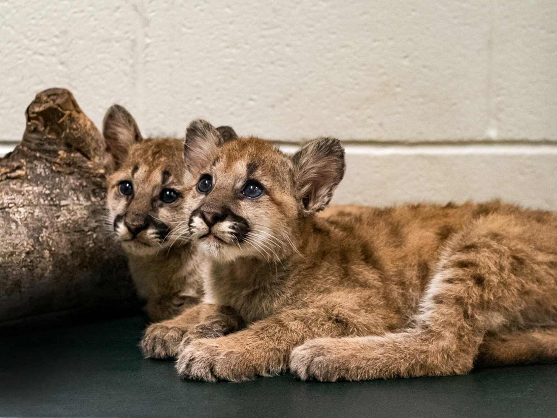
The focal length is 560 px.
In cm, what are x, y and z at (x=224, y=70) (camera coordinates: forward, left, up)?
(399, 38, 99)

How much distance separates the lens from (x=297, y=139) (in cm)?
402

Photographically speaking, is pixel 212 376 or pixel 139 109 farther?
pixel 139 109

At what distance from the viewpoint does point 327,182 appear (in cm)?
251

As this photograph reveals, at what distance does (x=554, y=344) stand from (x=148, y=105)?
9.95 feet

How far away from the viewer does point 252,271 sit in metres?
2.49

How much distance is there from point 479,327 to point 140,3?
124 inches

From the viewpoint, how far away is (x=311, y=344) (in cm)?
219

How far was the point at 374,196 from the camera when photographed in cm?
405

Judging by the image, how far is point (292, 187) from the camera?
248 centimetres

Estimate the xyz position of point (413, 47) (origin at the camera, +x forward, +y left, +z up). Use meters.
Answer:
(3.87, -0.93, 1.11)

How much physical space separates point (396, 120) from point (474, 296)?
193cm

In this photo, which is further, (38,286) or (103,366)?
(38,286)

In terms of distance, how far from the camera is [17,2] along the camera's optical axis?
409cm

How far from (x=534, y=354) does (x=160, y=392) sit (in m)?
1.53

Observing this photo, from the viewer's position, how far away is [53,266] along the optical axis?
3.01 meters

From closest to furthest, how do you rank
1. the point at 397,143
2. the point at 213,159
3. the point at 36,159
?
the point at 213,159 < the point at 36,159 < the point at 397,143

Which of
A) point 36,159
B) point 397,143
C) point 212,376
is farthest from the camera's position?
point 397,143

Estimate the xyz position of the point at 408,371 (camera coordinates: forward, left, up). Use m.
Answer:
(2.22, -0.51, -0.64)

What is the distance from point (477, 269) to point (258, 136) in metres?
2.05

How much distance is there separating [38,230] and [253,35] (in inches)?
77.8

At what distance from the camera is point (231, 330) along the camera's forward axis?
98.7 inches

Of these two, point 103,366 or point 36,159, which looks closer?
point 103,366
